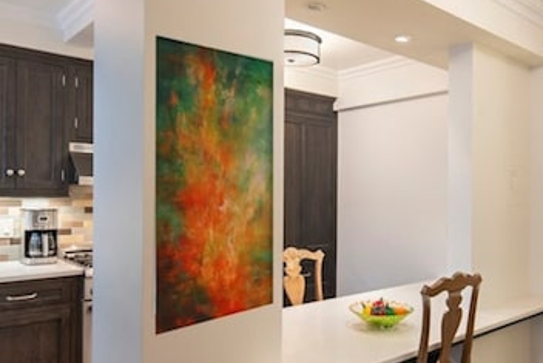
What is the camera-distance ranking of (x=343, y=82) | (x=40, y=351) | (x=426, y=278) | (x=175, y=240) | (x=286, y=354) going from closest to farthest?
(x=175, y=240) < (x=286, y=354) < (x=40, y=351) < (x=426, y=278) < (x=343, y=82)

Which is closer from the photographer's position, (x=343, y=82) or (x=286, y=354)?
(x=286, y=354)

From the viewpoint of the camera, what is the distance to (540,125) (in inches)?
124

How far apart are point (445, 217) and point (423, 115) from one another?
3.06ft

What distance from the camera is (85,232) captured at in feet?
13.5

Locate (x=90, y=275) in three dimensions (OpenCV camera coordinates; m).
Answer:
(-1.20, 0.64, 3.49)

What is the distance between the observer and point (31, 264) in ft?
11.8

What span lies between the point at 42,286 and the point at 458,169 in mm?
2804

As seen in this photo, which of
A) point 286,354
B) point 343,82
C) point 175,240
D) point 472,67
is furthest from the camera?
point 343,82

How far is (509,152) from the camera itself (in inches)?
120

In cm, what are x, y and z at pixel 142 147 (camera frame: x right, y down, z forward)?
(-41, -11, 166)

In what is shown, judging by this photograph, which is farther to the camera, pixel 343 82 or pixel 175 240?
pixel 343 82

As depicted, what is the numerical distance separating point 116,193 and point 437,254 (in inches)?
117

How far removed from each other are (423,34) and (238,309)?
1.91 metres

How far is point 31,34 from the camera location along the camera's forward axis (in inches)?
143

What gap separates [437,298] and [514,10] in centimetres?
186

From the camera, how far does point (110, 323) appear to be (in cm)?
188

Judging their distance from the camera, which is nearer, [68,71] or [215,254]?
[215,254]

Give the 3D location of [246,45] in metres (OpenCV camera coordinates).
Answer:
(-0.09, -0.52, 1.88)

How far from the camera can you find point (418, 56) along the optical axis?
3.19 metres

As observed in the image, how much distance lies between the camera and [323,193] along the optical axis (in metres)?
4.98

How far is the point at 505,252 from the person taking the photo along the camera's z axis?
9.80ft

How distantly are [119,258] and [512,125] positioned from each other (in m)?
2.61
